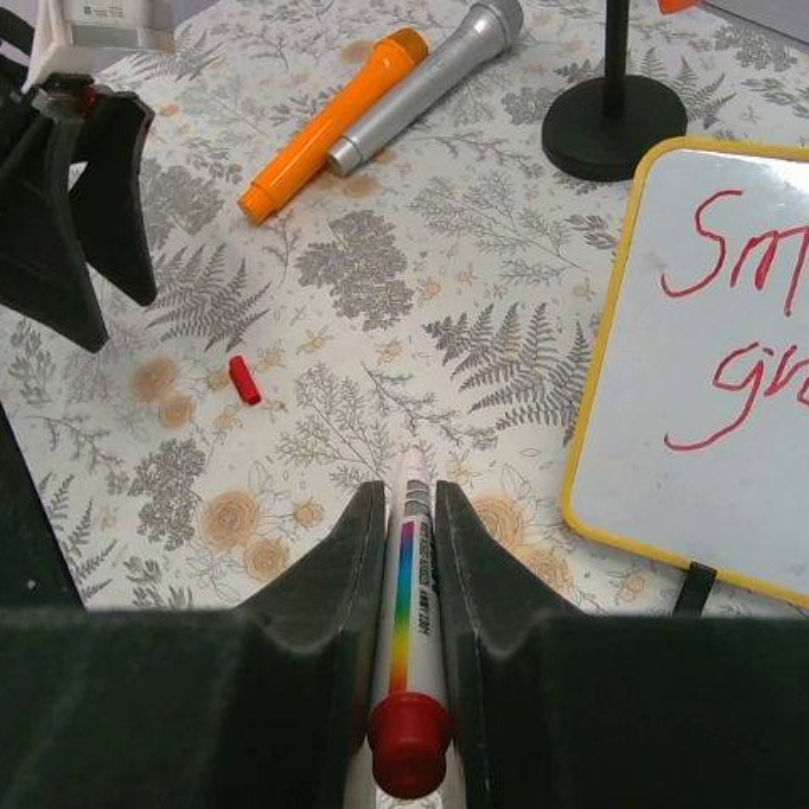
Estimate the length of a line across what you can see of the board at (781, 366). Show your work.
Actual size ~ 21.2 cm
Opposite edges: (759, 590), (803, 150)
Size in pixels = sqrt((803 - 759)**2 + (590 - 150)**2) = 442 px
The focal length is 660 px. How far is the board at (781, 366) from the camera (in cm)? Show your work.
Depth = focal length * actual size / size in pixels = 660 * 21.2 / 442 = 31.7 cm
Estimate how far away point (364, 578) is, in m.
0.092
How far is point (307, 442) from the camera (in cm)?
45.9
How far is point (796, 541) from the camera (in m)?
0.323
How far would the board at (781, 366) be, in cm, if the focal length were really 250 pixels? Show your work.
Depth = focal length * actual size / size in pixels = 250 * 21.2 / 442 = 12.0 cm
